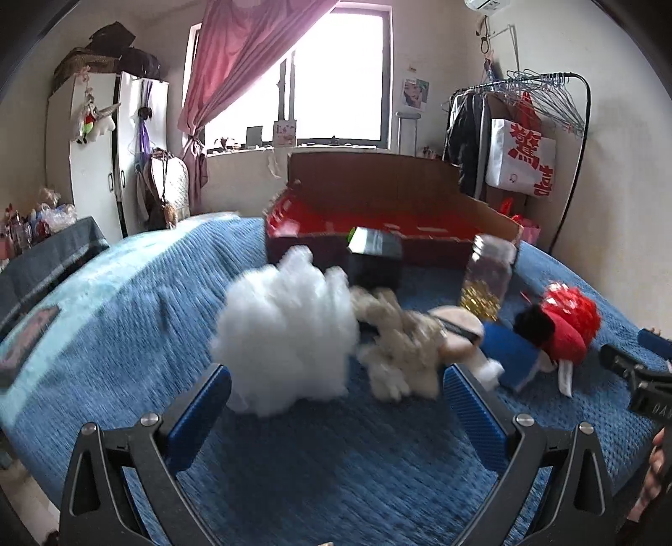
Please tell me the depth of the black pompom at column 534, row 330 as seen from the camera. 6.7 in.
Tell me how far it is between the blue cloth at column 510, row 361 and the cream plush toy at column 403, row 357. 3.3 in.
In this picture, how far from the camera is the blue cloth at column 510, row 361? 5.8 in.
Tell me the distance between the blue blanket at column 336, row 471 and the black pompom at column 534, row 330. 7.4 in.
